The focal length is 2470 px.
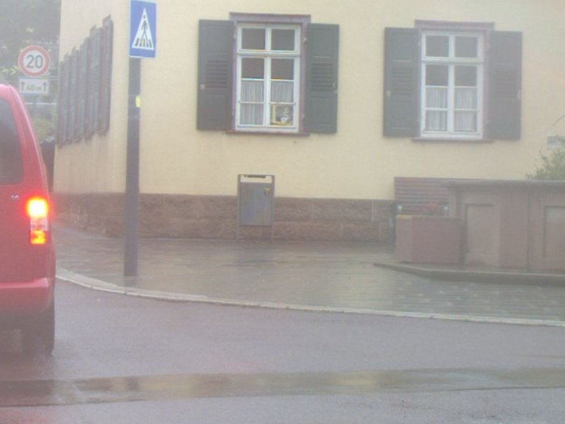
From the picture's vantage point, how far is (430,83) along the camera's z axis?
35.2 m

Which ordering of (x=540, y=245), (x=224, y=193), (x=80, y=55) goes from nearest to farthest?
(x=540, y=245) < (x=224, y=193) < (x=80, y=55)

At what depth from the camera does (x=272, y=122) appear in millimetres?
34906

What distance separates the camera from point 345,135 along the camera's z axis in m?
35.0

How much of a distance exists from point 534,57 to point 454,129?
152 cm

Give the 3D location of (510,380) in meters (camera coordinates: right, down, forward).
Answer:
(1.44, 1.06, 15.67)

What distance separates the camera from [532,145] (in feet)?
116

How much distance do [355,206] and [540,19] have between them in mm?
3800

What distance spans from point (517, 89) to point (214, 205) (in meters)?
4.69

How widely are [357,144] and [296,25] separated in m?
1.88

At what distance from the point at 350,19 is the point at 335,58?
0.61 meters

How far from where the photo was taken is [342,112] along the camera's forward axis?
34.9m

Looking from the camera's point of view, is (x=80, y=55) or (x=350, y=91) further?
(x=80, y=55)

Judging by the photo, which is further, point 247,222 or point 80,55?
point 80,55

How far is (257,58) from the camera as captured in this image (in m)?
34.8

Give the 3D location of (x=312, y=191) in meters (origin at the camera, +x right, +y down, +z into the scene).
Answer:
(0.42, -0.30, 34.92)

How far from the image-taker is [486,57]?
35408 mm

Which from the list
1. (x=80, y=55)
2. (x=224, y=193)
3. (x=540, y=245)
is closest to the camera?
(x=540, y=245)

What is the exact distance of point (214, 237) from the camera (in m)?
34.6

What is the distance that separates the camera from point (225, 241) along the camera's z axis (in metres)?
34.7

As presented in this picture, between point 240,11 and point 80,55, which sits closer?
point 240,11

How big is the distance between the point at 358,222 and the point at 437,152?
5.02ft

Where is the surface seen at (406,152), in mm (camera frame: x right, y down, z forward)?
(1754, -844, 35113)
